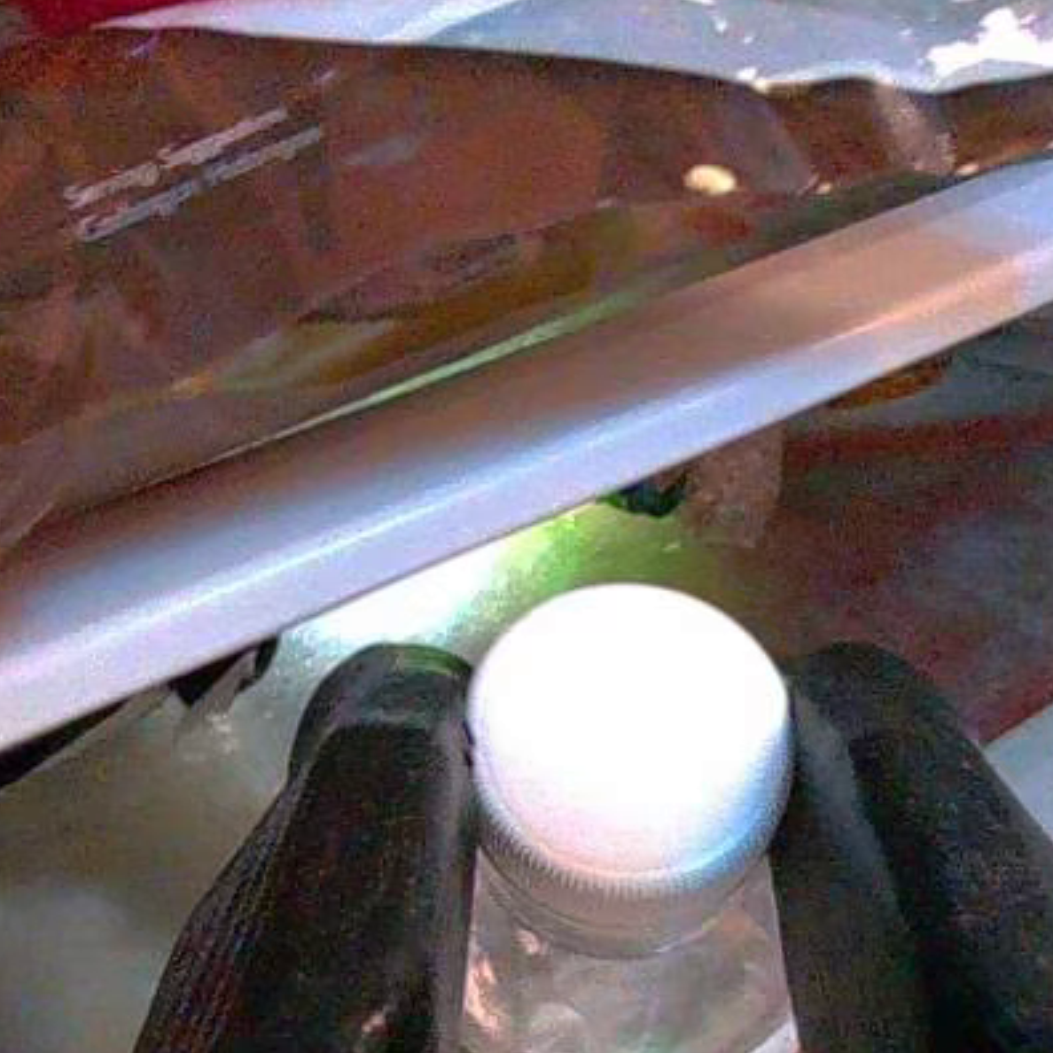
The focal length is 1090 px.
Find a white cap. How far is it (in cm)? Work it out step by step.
Position in the image: (628, 724)
Opposite edges: (612, 585), (657, 946)
Span in pixels = √((657 − 612)² + (946 − 585)²) = 364 px
Physical span ≈ 3.1 cm
Distance from the camera = focal length × physical span / span in pixels = 1090 × 3.1 / 364 = 9.3 cm
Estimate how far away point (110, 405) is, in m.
0.094
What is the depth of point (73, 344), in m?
0.092
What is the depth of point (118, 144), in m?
0.094
